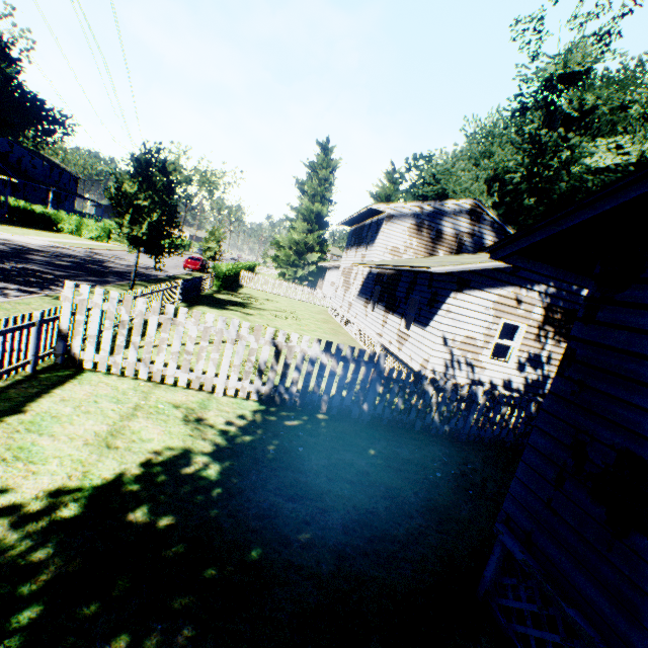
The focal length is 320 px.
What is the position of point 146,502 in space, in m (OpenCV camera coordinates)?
(-2.37, 2.38, 4.31)

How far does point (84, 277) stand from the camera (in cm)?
1717

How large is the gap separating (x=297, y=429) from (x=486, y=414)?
5.45 meters

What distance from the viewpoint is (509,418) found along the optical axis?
30.2 feet

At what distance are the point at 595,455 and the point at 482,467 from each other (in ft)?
17.2

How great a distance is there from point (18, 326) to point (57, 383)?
1294 millimetres

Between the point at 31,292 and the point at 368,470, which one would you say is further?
the point at 31,292

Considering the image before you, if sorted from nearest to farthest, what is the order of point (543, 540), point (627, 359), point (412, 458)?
point (627, 359), point (543, 540), point (412, 458)

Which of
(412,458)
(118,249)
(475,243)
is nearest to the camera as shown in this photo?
(412,458)

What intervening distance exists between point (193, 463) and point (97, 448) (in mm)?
1469

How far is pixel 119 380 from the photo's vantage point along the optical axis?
737cm

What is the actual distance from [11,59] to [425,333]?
94118 millimetres

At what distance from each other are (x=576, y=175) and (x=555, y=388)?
30.1 m

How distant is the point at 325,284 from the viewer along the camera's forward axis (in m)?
43.5

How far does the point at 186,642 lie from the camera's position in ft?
9.67

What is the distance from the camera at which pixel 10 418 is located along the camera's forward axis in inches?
205

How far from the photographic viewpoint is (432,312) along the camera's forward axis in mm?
11656

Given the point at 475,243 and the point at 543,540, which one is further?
the point at 475,243

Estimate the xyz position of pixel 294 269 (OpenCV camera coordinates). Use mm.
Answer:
(-4344, -7879, 47125)

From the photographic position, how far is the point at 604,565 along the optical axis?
2.97 meters

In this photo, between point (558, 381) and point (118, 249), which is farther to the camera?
point (118, 249)

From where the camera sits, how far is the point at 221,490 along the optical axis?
192 inches

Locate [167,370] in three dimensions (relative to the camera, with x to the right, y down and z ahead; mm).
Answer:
(-3672, 1081, 7605)
